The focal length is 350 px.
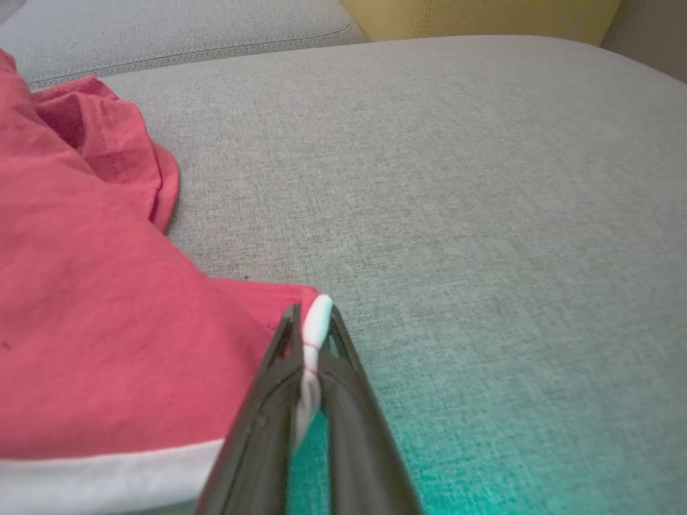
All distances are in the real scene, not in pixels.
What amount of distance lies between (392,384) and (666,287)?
10.3 centimetres

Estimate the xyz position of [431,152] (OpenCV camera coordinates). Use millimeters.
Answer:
(40, -48, 174)

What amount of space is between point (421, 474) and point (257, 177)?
4.97 inches

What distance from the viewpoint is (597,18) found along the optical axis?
493 millimetres

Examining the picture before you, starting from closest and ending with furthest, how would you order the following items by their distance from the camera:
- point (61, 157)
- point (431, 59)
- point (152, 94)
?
point (61, 157) → point (152, 94) → point (431, 59)

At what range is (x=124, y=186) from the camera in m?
0.137

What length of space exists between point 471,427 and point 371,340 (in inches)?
1.37

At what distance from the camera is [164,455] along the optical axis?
0.245ft

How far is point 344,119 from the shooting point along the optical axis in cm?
19.4

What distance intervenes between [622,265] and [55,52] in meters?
0.569

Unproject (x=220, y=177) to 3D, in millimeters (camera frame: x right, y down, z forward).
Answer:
(-54, -35, 154)

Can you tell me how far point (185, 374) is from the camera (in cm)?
8.3

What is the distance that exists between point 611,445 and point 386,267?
0.254 feet

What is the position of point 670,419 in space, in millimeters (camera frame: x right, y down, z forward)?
(87, 43, 96)

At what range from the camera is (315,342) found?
8.6cm

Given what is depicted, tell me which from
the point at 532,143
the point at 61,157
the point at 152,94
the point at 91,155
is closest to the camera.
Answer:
the point at 61,157

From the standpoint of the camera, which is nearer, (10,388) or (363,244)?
(10,388)

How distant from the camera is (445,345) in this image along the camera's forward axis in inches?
4.20

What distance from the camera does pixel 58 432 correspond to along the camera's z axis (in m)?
0.072

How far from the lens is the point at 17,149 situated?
11.0 cm

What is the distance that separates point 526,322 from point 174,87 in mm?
236

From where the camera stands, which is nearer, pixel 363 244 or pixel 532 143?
pixel 363 244

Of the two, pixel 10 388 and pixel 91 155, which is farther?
pixel 91 155
